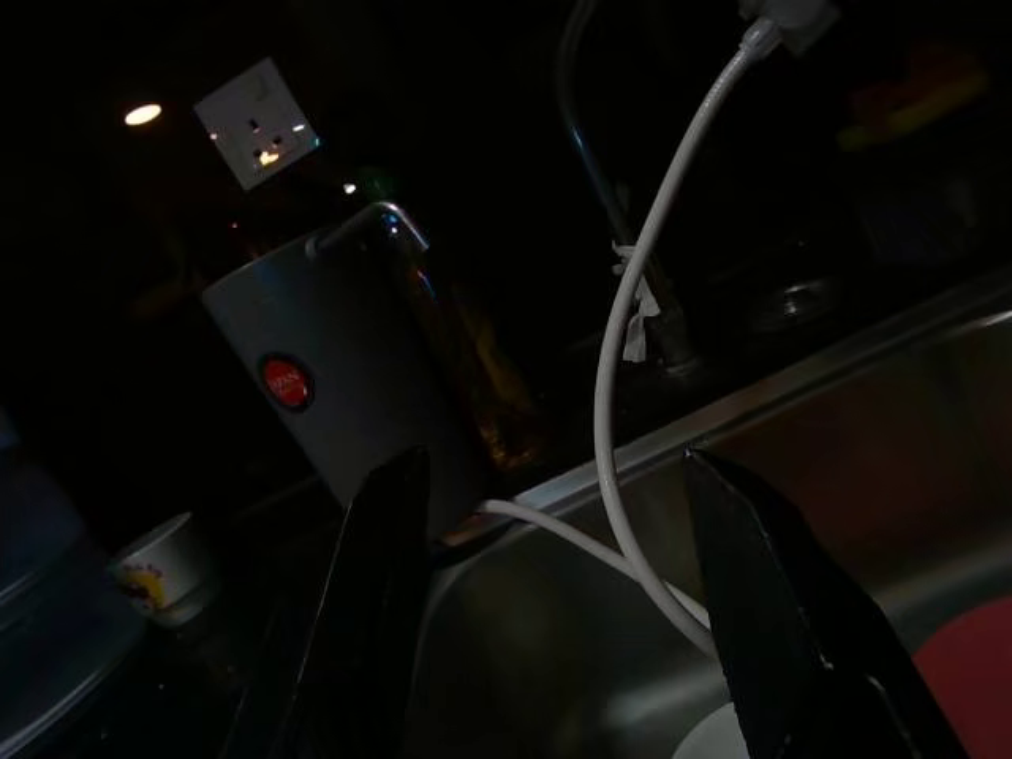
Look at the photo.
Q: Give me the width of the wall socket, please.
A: 78 millimetres
